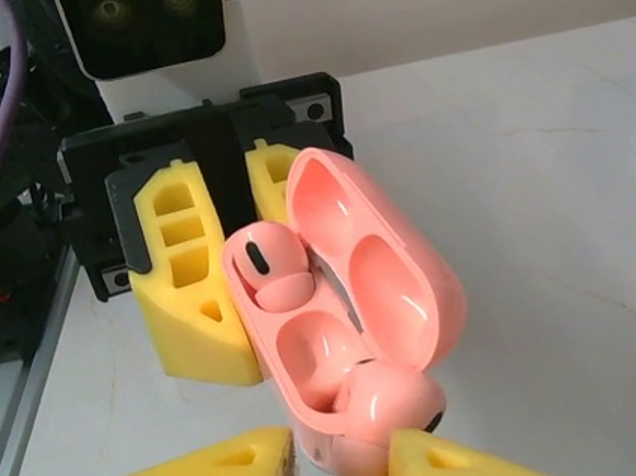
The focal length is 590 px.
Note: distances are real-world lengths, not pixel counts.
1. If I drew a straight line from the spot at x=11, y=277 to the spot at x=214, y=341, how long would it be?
42.1cm
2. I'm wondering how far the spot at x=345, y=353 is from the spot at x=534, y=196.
40.4cm
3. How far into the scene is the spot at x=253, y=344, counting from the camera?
13.0cm
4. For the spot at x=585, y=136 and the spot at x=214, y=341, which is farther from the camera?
the spot at x=585, y=136
